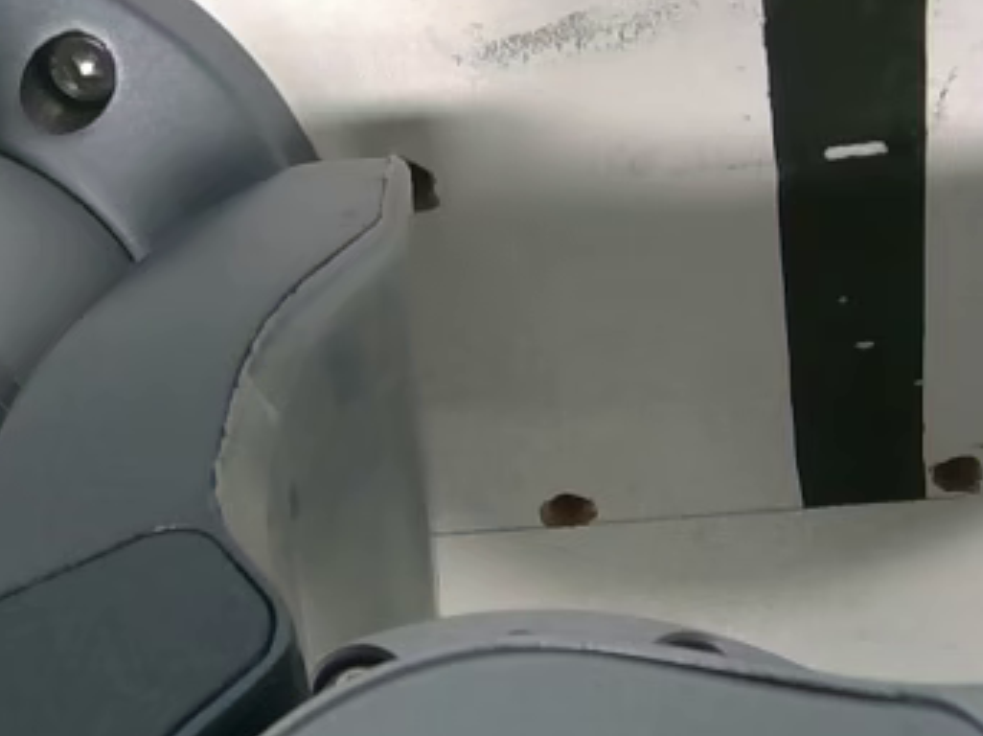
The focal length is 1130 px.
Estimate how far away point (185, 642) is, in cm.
6.7
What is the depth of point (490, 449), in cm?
19.3
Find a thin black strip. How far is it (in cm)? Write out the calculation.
Pixel: (840, 41)
Edge pixels: (766, 46), (924, 44)
Size in pixels = sqrt((924 - 766)^2 + (46 - 44)^2) = 158 px
True size ≈ 2.0 cm
Depth = focal length * true size / size in pixels = 1130 * 2.0 / 158 = 14.3 cm
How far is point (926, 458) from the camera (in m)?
0.183
